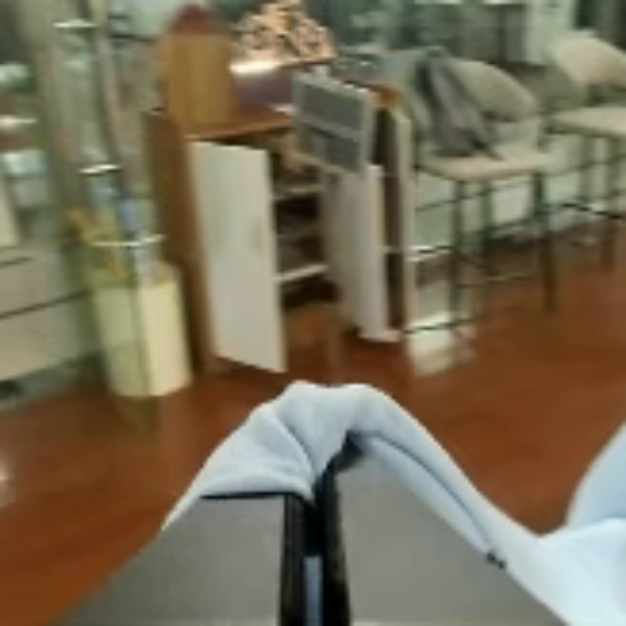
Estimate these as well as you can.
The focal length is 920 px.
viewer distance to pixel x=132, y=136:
110.1in
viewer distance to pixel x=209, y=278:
113.0in
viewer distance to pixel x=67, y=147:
107.8in
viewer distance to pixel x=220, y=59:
105.4in
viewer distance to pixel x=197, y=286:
113.3in
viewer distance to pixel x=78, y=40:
104.5in
